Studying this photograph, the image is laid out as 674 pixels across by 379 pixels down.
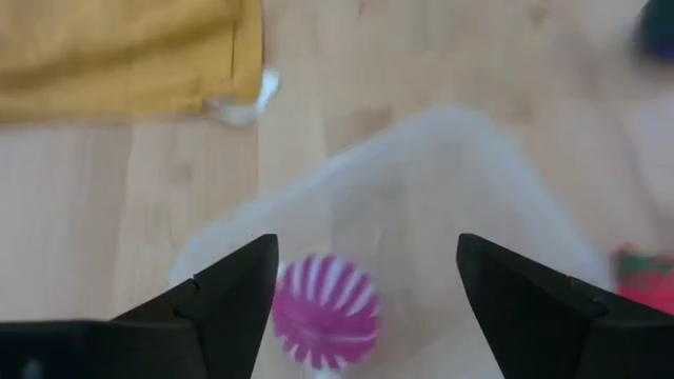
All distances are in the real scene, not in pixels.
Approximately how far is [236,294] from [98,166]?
23.2 centimetres

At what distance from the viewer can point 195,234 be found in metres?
0.221

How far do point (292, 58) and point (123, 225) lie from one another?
169 mm

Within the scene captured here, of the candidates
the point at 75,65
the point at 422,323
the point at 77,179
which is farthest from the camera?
the point at 75,65

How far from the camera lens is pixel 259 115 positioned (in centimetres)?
24.6

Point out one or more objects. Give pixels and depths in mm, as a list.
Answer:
- striped magenta fruit (325, 310): 158 mm

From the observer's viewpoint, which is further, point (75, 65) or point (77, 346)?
point (75, 65)

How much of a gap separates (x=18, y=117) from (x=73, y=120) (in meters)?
0.047

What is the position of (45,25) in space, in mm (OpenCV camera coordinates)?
(-224, -128, 258)

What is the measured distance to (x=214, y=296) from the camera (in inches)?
2.60

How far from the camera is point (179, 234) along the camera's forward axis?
0.729 ft

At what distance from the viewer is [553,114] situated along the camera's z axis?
0.736ft

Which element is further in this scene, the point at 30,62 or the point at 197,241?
the point at 30,62

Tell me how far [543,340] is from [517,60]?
0.748 ft

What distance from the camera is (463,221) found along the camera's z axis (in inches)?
8.16

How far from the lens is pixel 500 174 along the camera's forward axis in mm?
215

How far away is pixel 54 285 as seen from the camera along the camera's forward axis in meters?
0.218

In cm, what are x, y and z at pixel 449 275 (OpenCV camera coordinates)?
(6.4, 4.8, 19.8)
